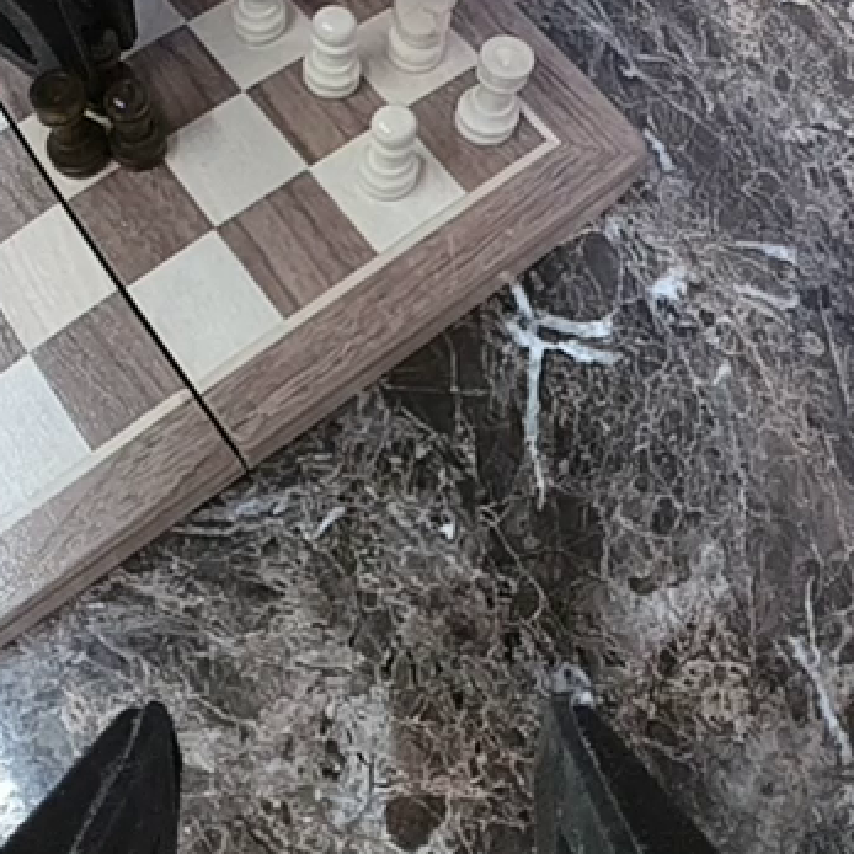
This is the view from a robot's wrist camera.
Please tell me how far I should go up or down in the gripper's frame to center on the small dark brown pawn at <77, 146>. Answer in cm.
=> up by 3.9 centimeters
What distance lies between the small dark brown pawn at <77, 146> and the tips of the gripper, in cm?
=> about 16.5 centimeters
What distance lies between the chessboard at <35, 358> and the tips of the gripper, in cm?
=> about 13.9 centimeters
